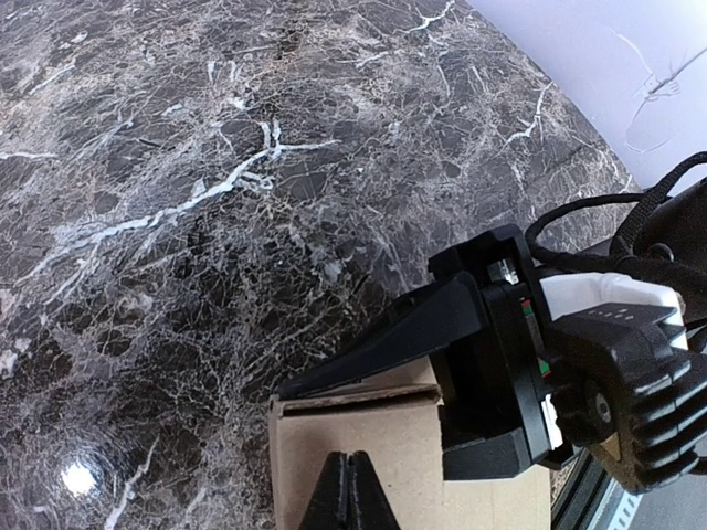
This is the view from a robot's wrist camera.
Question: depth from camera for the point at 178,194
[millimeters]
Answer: Roughly 210 mm from the viewpoint.

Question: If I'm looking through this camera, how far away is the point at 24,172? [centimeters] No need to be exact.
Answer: It's roughly 18 cm from the lens.

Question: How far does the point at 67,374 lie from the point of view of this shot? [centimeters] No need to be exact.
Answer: It's about 16 cm away.

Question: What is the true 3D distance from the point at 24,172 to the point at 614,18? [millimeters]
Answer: I'd say 656 mm.

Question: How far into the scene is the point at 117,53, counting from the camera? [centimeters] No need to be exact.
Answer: Approximately 23 cm.

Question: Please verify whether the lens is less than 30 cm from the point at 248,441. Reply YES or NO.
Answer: YES

